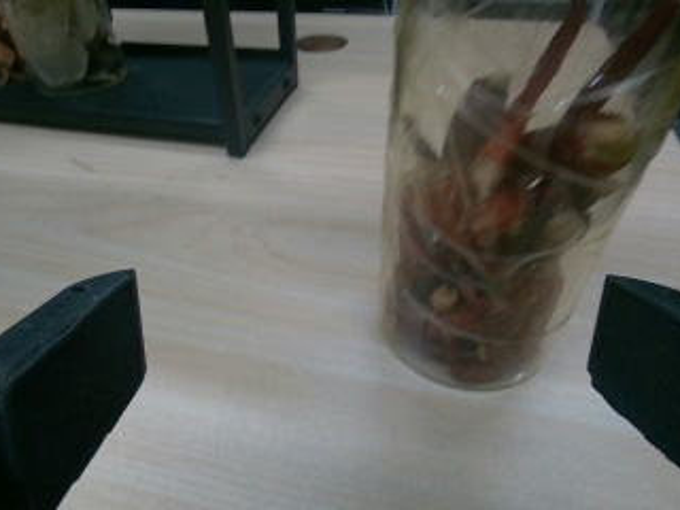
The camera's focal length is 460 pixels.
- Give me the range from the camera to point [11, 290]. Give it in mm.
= 199
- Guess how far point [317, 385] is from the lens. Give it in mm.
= 163
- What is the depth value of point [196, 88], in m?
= 0.312
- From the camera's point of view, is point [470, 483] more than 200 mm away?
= no
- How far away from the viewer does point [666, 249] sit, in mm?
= 210
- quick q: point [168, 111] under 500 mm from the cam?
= yes
